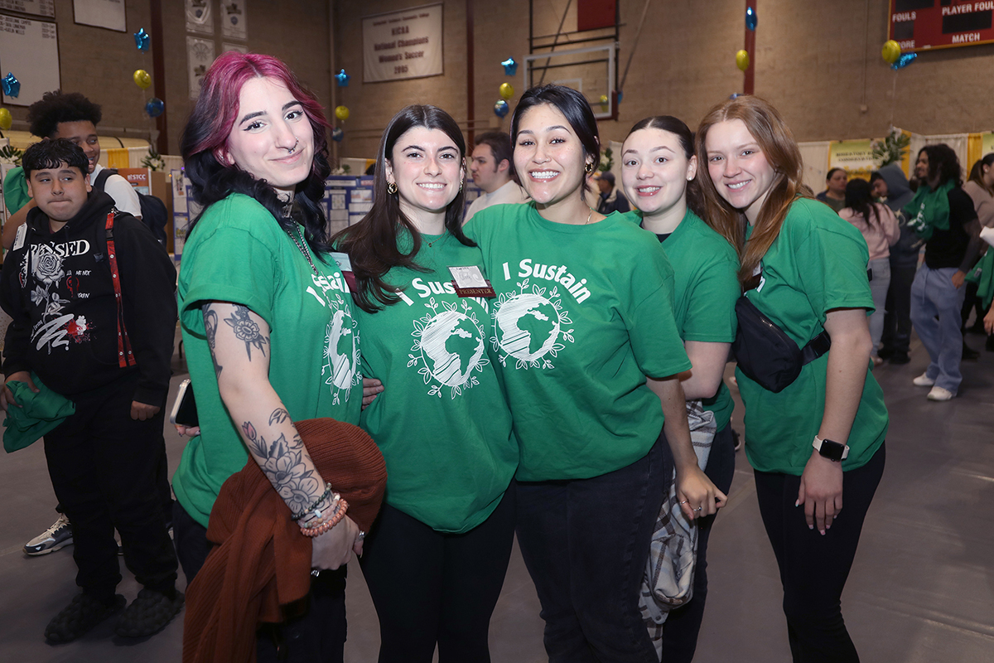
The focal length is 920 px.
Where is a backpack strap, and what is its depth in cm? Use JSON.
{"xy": [114, 277], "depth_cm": 291.9}
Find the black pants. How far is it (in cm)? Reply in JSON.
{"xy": [113, 490], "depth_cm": 294.9}
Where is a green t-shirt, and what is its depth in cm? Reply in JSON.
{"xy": [292, 349], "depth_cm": 179.8}
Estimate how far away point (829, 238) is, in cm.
213.5
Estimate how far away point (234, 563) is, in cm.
167.3
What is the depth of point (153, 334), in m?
2.934
